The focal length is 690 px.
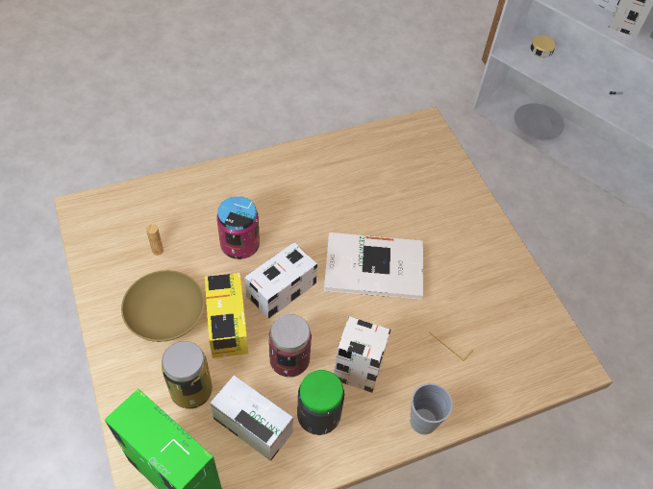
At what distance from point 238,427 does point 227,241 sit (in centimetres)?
37.7

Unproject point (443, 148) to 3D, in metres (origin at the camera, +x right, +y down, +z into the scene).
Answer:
(0.275, -0.225, 1.621)

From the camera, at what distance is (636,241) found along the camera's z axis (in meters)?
2.35

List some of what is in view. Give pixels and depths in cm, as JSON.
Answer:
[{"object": "box", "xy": [226, 315], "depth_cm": 126.0}, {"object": "book", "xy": [374, 266], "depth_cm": 140.5}, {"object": "jar", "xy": [289, 345], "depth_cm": 118.5}]

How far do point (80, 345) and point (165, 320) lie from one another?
2.723 ft

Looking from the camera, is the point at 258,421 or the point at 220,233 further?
the point at 220,233

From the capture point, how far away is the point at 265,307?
51.68 inches

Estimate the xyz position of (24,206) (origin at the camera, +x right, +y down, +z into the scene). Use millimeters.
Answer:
(-990, -126, 2304)

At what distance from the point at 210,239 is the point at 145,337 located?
0.851 feet

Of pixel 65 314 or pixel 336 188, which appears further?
pixel 65 314

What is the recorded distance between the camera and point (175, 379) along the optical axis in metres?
1.13

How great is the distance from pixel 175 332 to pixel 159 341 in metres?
0.05

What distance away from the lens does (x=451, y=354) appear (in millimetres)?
1318

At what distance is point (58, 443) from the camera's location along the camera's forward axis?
186.7cm

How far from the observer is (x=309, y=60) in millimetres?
2784

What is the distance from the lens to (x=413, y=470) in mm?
1869

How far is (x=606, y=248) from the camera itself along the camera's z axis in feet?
7.63
